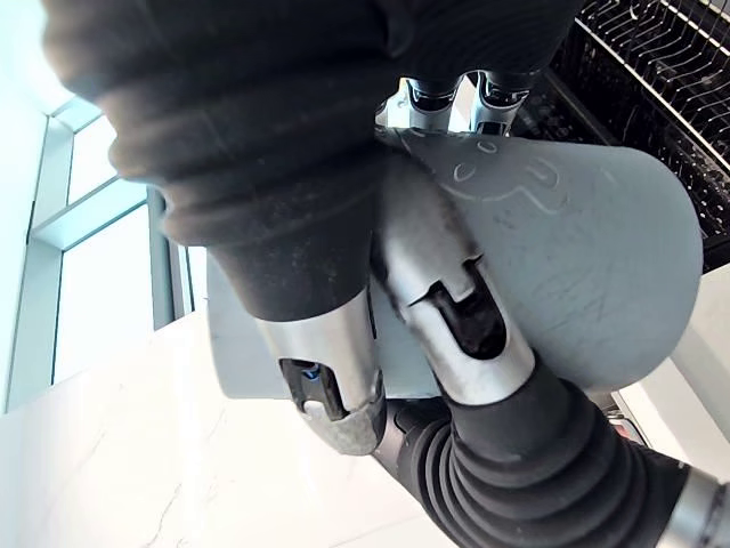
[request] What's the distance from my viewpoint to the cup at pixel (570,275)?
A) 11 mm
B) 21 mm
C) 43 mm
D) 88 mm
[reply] D) 88 mm
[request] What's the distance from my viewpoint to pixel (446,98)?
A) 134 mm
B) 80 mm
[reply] A) 134 mm
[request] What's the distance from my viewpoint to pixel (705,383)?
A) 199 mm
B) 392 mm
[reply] B) 392 mm
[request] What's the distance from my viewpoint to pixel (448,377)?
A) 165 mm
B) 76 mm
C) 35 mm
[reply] B) 76 mm
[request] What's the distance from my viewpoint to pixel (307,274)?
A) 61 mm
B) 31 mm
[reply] A) 61 mm
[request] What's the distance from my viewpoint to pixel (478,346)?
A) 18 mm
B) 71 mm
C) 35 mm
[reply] B) 71 mm
